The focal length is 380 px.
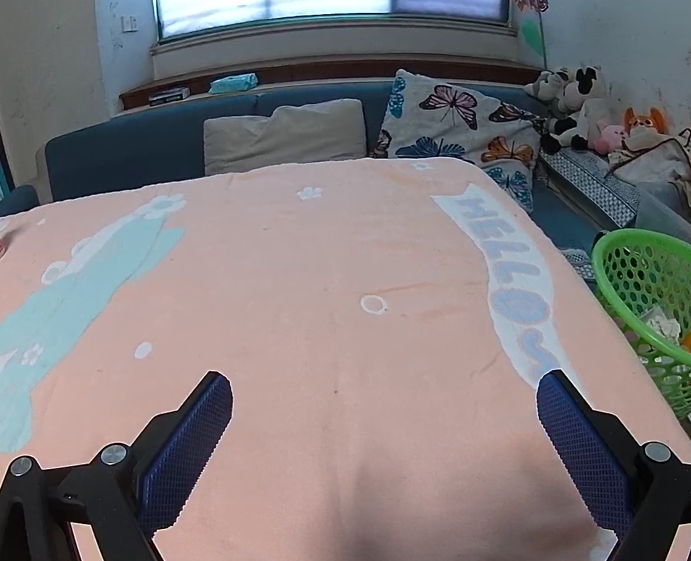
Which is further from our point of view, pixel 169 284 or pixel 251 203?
pixel 251 203

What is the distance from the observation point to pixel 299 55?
5.786 feet

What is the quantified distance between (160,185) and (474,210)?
582mm

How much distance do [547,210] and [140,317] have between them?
123.9 centimetres

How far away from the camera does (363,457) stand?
0.24 meters

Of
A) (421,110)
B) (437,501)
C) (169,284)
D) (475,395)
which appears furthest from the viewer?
(421,110)

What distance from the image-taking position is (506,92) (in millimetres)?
1275

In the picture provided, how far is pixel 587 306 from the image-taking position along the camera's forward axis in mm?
336

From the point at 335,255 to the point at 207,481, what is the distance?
283 mm

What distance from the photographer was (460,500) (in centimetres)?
20.4

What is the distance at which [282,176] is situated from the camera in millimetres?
649

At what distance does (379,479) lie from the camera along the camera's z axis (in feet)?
0.73

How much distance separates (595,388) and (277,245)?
37.9 centimetres

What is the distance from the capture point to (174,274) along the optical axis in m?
0.42

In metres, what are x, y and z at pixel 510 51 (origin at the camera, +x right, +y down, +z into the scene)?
(0.917, -1.319, 1.740)

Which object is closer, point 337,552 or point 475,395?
point 337,552

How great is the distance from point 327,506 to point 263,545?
0.161 ft

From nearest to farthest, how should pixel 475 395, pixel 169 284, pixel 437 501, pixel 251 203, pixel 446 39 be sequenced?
1. pixel 437 501
2. pixel 475 395
3. pixel 169 284
4. pixel 251 203
5. pixel 446 39

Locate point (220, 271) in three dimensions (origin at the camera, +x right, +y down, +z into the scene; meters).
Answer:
(-0.144, -0.009, 0.423)

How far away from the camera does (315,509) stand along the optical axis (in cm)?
20.8

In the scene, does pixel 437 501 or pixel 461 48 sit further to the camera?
pixel 461 48

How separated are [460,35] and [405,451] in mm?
2149

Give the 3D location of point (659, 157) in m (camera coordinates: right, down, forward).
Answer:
(0.926, -0.366, 0.799)
